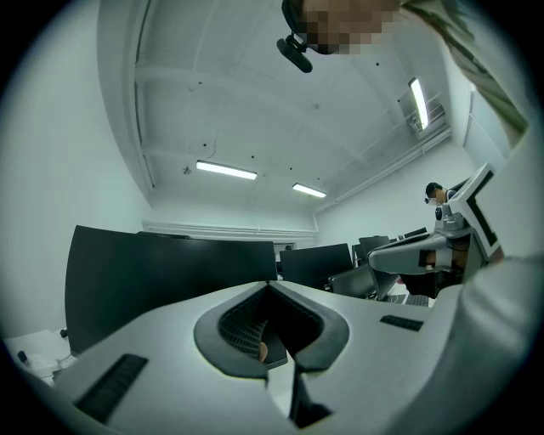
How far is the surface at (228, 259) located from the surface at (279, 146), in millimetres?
Measured point to point, the surface at (228, 259) and the surface at (279, 146) are 2793 mm apart.
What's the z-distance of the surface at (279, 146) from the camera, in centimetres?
Looking through the camera, the surface at (279, 146) is about 253.2 cm away.
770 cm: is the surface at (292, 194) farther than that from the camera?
no
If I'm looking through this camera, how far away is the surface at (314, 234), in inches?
The range from the camera to the surface at (314, 234) is 178.6 in.
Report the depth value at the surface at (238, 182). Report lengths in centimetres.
Measured from the camera, the surface at (238, 182) is 328.6 cm away.
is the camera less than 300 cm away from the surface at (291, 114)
yes
